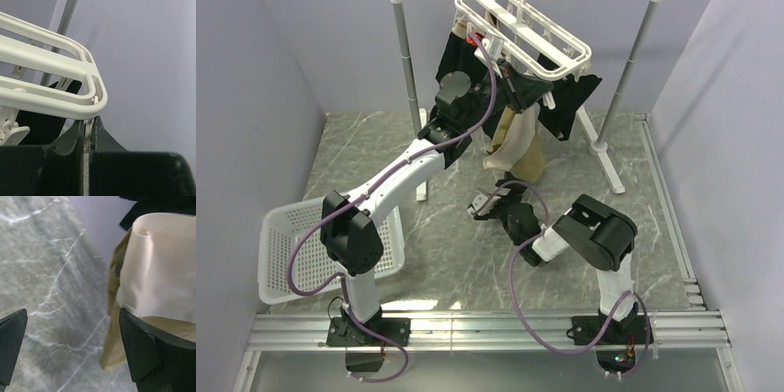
To be level with the underwear at (164, 269), the gripper must still advance 13 millimetres.
To be in line with the underwear at (164, 269), the fingertips should slide 73 millimetres to the right.
